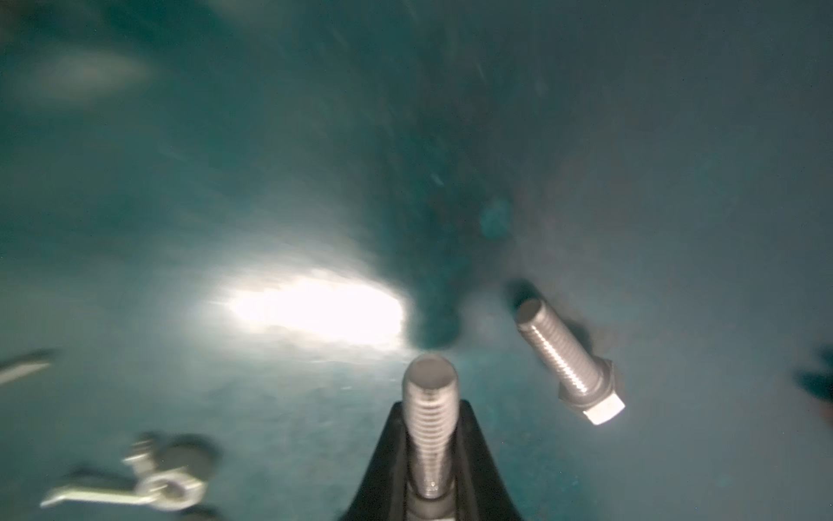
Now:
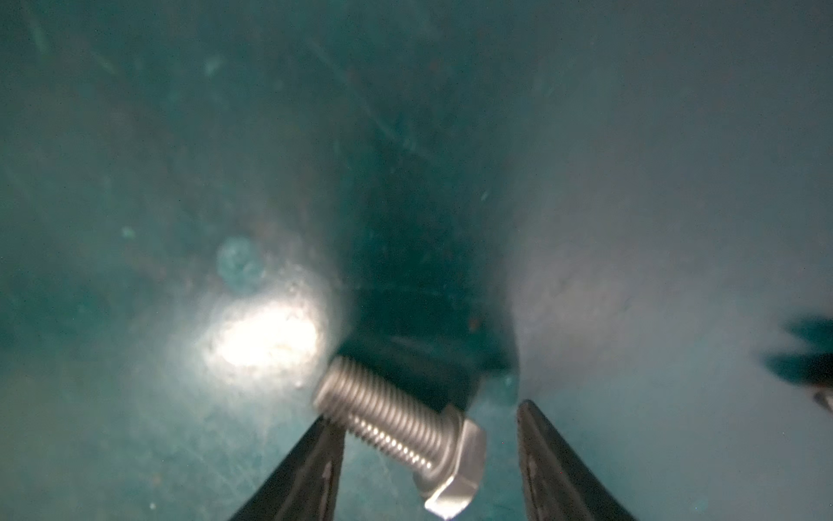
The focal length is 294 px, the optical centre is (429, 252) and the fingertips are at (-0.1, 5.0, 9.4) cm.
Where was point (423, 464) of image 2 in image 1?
[583, 385]
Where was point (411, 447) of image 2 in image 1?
[577, 371]
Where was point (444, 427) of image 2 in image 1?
[595, 364]
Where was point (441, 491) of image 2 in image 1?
[598, 404]
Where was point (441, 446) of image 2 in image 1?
[595, 375]
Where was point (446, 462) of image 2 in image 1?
[600, 386]
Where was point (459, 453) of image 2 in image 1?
[612, 381]
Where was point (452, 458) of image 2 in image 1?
[606, 384]
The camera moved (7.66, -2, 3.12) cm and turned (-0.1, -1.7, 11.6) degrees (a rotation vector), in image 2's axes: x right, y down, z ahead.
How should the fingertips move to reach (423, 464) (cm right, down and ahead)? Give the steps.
Match in image 1: (583, 385)
Lens distortion: small
Corrected for the turn = (583, 385) rotated by (0.1, 1.7, -11.6) degrees = (618, 352)
Disparity in x = 618 - 423 = 195 px
Pixels from centre = 618 - 429 = 189 px
Depth = (focal length * move right - pixels from centre * move ahead) / disparity = (294 * 7.66 - 189 * 3.12) / 195 = (2252.04 - 589.68) / 195 = 1662.36 / 195 = 8.5 cm
Right of the camera ~ -0.2 cm
Down from the camera ~ 5.8 cm
From the fingertips = (right, down, depth) - fingertips = (-0.2, 5.8, 8.5) - (-0.1, 5.0, 9.4) = (-0.1, 0.8, -0.9) cm
Would closing now pinch that exact spot? yes
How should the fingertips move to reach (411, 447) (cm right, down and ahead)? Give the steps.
Match in image 1: (577, 371)
Lens distortion: small
Corrected for the turn = (577, 371) rotated by (0.1, 1.7, -11.6) degrees = (609, 339)
Disparity in x = 609 - 411 = 198 px
Pixels from centre = 609 - 429 = 180 px
Depth = (focal length * move right - pixels from centre * move ahead) / disparity = (294 * 7.66 - 180 * 3.12) / 198 = (2252.04 - 561.6) / 198 = 1690.44 / 198 = 8.5 cm
Right of the camera ~ -0.5 cm
Down from the camera ~ 5.3 cm
From the fingertips = (right, down, depth) - fingertips = (-0.5, 5.3, 8.5) - (-0.1, 5.0, 9.4) = (-0.4, 0.3, -0.9) cm
Would closing now pinch that exact spot? yes
